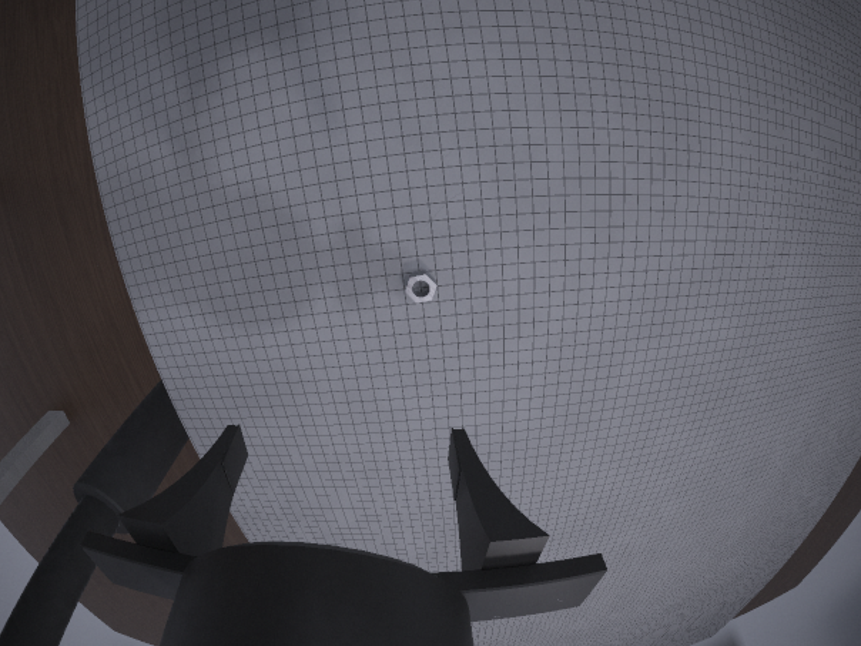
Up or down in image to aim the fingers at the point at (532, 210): Up.
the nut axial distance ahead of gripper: 5 in.
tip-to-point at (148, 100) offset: Left: 5 in, up: 5 in and forward: 5 in.
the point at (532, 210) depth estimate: 8 in.
